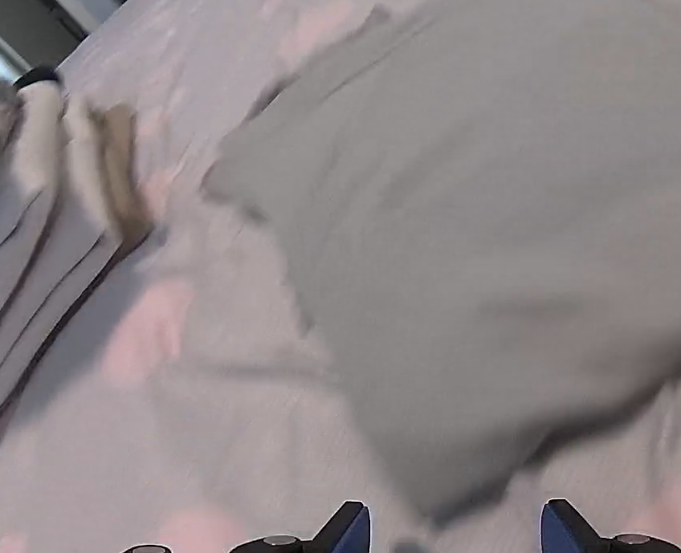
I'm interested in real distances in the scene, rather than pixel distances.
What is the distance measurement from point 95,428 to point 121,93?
1.779 ft

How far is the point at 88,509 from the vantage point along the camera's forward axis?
28.1 centimetres

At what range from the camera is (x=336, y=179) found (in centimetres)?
28.6

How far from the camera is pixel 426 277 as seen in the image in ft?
0.733

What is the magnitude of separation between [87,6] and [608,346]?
259.2cm

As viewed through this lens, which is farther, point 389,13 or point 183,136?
point 183,136

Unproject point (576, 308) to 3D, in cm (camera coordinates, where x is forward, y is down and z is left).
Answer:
(18.4, 0.9, -7.6)

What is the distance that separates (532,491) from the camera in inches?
6.43

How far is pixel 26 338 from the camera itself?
37.0 centimetres

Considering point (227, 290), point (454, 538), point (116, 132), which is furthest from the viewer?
point (116, 132)

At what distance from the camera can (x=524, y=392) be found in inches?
7.06

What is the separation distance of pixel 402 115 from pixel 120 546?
0.807 feet

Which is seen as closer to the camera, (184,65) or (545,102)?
(545,102)

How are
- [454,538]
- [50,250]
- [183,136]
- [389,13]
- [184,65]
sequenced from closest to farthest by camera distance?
[454,538] → [50,250] → [389,13] → [183,136] → [184,65]

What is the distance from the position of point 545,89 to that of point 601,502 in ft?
0.591

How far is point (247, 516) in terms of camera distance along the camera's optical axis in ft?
0.720

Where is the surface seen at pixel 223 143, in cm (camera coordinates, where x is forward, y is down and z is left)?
(38.9, -8.9, 7.9)

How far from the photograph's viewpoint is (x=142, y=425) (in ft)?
0.941

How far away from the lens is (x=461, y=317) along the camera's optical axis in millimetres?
205

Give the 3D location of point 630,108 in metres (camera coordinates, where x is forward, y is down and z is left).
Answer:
(0.219, -0.073, -0.115)

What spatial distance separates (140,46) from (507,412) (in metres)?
0.858

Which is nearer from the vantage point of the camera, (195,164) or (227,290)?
(227,290)

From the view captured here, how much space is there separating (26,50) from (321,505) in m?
4.002
